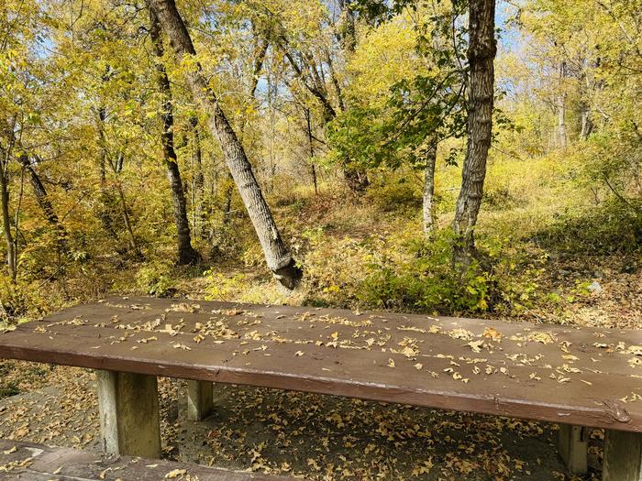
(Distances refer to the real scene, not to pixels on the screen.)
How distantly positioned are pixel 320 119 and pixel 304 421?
1104 cm

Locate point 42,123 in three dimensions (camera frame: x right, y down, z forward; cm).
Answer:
(-442, -186, 621)

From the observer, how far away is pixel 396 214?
465 inches

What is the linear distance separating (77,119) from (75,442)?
6.13 meters

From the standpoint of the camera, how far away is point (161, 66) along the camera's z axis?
8.42 m

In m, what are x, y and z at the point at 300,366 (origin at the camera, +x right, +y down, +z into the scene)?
(-0.11, 0.65, 2.02)

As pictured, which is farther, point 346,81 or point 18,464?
point 346,81

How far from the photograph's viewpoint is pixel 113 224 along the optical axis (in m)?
9.74

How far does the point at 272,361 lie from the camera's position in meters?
2.10

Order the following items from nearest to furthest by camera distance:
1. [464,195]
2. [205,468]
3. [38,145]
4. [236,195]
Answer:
[205,468], [464,195], [38,145], [236,195]

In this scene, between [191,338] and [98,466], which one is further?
[191,338]

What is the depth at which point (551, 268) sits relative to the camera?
6273 mm

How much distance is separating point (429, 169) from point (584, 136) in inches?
378

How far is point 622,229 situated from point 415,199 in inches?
251

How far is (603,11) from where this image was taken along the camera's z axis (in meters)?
8.05

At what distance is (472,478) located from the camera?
9.16ft

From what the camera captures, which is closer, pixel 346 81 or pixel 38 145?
pixel 38 145

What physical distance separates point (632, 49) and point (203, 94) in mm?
7492

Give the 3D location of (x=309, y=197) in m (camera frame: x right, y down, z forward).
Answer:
(-0.43, -1.63, 14.79)

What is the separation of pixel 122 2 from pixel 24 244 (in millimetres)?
6503

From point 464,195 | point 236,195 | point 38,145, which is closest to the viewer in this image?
point 464,195

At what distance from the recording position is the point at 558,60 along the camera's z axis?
14539 millimetres

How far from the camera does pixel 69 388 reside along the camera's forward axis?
4.51 m
